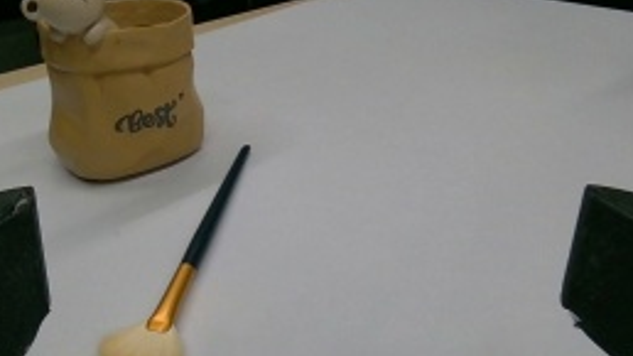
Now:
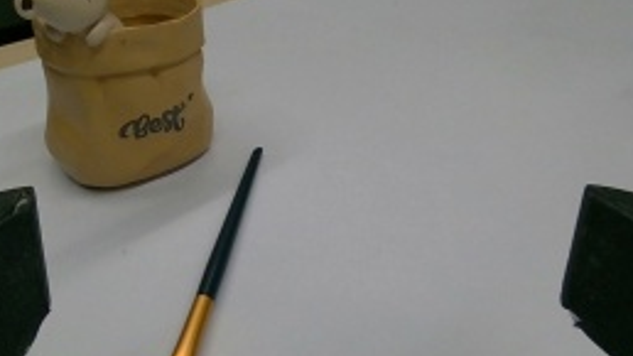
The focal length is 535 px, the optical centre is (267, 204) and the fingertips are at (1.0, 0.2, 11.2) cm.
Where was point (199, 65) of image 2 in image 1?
[190, 67]
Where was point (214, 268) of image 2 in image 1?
[198, 243]
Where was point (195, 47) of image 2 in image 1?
[184, 50]
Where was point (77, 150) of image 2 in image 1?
[76, 144]
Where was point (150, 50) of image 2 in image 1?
[143, 50]
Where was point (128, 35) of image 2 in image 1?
[123, 36]
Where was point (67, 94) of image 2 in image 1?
[68, 91]
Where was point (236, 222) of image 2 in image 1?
[221, 206]
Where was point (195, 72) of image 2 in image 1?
[185, 73]
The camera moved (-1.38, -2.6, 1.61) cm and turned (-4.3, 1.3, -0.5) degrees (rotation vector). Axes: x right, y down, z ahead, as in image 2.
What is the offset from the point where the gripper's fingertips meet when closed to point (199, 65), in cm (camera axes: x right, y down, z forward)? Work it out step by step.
Same point in image 1: (190, 67)
Lens distortion: small
Corrected for the turn = (190, 67) rotated by (4.3, -1.3, 0.5) degrees = (177, 22)
Parallax in y = 22 - 65 = -43 px
Pixels from centre = 22 - 204 = -182 px
Depth = (focal length * move down - pixels from centre * move ahead) / parallax = (535 * (-2.6) - (-182) * 1.61) / (-43) = (-1391 - (-293.02)) / (-43) = -1097.98 / (-43) = 25.5 cm
Right of the camera = (x - centre x) * depth / focal length = (199 - 267) * 25.5 / 535 = -3.2 cm
Down from the camera = (y - centre y) * depth / focal length = (65 - 204) * 25.5 / 535 = -6.6 cm
Offset = (right, down, depth) - fingertips = (-3.2, -6.6, 25.5) - (1.0, 0.2, 11.2) = (-4.2, -6.8, 14.3) cm
Is that point where the fingertips would close? no
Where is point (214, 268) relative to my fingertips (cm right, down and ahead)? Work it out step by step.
Same point in image 1: (198, 243)
Lens distortion: small
Corrected for the turn = (198, 243) rotated by (4.3, -1.3, 0.5) degrees = (186, 202)
Parallax in y = 202 - 268 = -66 px
Pixels from centre = 202 - 204 = -2 px
Depth = (focal length * move down - pixels from centre * move ahead) / parallax = (535 * (-2.6) - (-2) * 1.61) / (-66) = (-1391 - (-3.22)) / (-66) = -1387.78 / (-66) = 21.0 cm
Right of the camera = (x - centre x) * depth / focal length = (214 - 267) * 21.0 / 535 = -2.1 cm
Down from the camera = (y - centre y) * depth / focal length = (268 - 204) * 21.0 / 535 = 2.5 cm
Offset = (right, down, depth) - fingertips = (-2.1, 2.5, 21.0) - (1.0, 0.2, 11.2) = (-3.1, 2.3, 9.8) cm
Is that point where the fingertips would close? no
